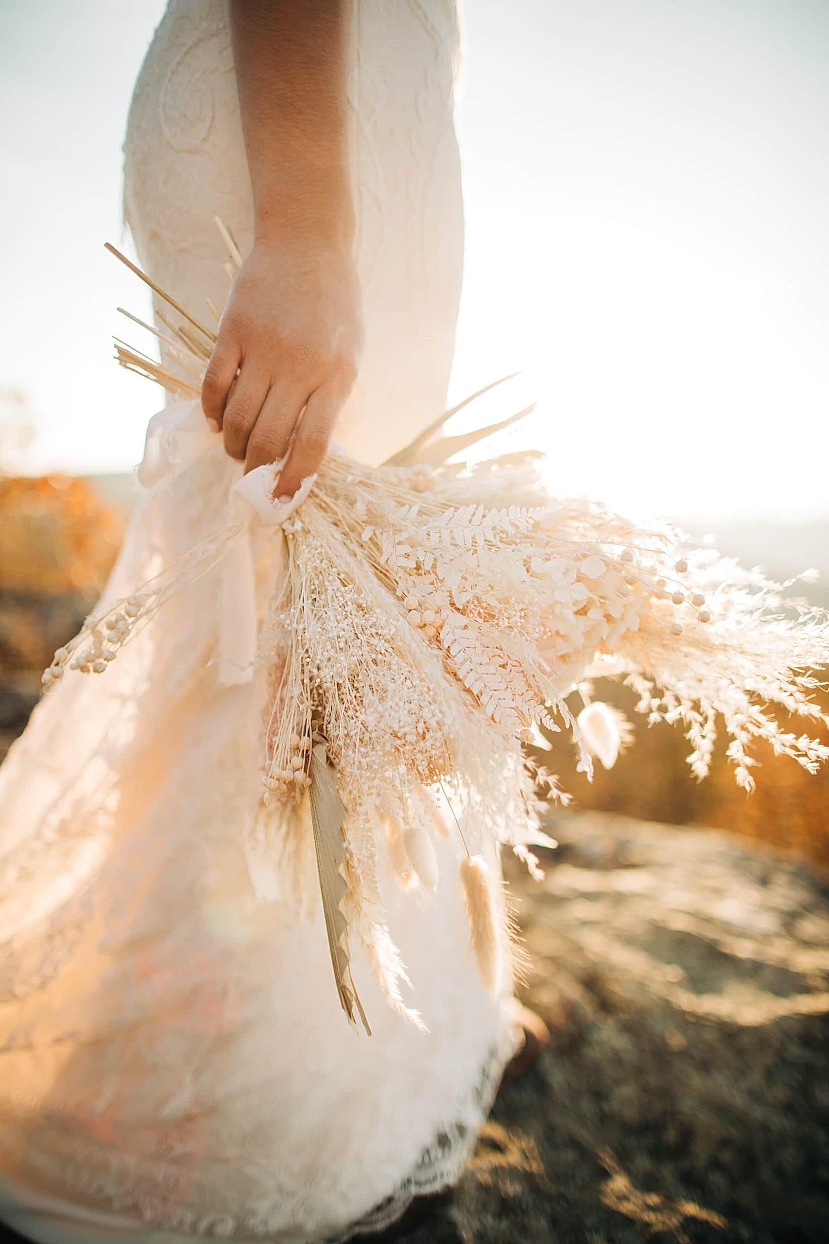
### What size is the bunny tail grass at (482, 918) along its longest edge?
8.8 centimeters.

### Where along the depth axis is the bunny tail grass at (482, 918), counting from the camera?
43.0 centimeters.

### Depth estimate for the dried palm leaf at (333, 874), please.
37.2 centimeters.

